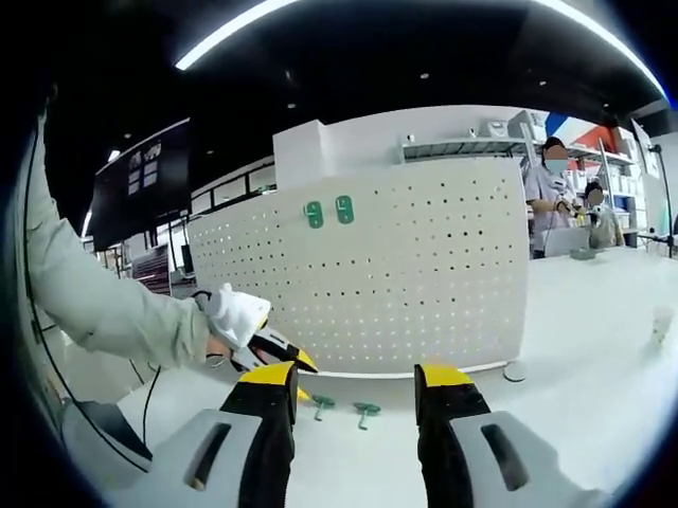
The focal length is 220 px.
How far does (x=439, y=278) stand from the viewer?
328 mm

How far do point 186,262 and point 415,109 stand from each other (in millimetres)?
3622

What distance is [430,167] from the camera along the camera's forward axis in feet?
0.984

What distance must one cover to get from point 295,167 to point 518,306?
297.8 centimetres

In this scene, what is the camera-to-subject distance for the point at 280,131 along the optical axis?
2836 mm

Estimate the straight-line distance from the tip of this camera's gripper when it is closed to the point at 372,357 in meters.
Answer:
0.284

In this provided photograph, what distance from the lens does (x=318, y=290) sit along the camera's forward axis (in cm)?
38.3

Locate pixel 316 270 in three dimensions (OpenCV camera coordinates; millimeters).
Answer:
(-59, 17, 377)

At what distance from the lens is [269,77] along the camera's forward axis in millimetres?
1717

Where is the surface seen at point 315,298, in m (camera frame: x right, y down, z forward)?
(-0.064, 0.068, 0.388)

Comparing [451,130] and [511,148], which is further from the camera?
[451,130]

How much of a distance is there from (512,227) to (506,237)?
2.0 centimetres

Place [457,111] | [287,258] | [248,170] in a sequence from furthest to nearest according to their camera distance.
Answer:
[248,170], [457,111], [287,258]

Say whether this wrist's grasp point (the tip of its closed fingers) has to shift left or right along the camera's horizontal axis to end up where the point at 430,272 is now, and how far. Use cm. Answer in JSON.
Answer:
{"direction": "right", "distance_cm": 11.0}

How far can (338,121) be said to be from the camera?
9.111ft

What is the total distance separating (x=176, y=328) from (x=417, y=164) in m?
0.412

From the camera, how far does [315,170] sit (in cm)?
269.2

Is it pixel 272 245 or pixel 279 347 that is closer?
pixel 279 347

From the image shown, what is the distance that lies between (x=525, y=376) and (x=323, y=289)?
1.331 ft

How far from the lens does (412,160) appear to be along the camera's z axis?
255.0 centimetres

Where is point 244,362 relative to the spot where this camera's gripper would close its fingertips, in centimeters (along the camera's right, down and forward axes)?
(-15.8, 8.5, 13.2)

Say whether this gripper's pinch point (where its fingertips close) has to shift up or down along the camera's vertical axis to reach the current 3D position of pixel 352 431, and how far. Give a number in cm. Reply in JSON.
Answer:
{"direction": "down", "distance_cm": 19.6}

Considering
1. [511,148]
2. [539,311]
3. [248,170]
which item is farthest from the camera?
[248,170]

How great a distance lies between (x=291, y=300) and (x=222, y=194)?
4672 mm

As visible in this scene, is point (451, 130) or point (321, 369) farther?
point (451, 130)

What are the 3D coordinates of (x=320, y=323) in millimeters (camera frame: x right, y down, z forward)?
(-56, 115, 396)

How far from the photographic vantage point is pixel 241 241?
1.342 feet
